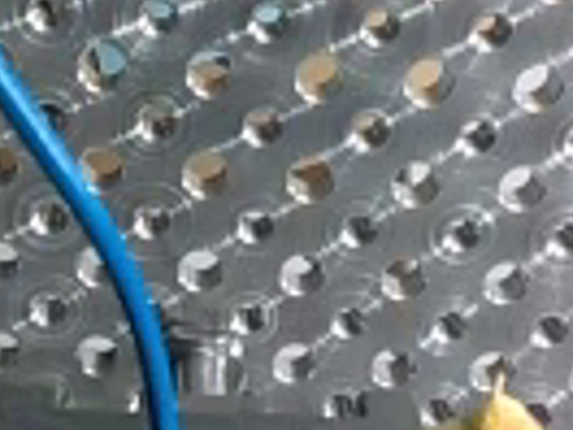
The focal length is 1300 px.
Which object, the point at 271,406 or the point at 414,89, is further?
the point at 271,406

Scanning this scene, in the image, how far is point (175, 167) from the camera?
0.812 ft

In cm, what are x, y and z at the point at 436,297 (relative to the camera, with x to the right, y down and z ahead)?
(3.0, 1.6, 26.2)

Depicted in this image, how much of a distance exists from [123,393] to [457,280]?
0.072 metres

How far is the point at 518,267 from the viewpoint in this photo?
26.3 cm

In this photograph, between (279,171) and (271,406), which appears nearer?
(279,171)

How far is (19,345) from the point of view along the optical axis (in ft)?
0.855

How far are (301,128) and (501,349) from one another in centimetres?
6.3

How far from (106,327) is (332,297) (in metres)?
0.046

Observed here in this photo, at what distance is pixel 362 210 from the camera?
9.98 inches

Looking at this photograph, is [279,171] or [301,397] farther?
[301,397]

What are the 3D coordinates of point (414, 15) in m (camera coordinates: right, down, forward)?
(0.023, -0.036, 0.239)

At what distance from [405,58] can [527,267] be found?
5.0cm

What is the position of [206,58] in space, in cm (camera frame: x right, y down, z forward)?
(-1.5, -2.9, 24.2)

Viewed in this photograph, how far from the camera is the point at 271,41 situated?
0.240m

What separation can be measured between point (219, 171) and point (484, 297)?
0.059 meters

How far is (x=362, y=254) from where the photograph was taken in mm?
257

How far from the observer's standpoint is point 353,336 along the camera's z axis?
0.265 meters

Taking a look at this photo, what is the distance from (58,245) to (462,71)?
8.3cm

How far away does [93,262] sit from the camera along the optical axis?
0.256 meters

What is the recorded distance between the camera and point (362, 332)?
264 millimetres
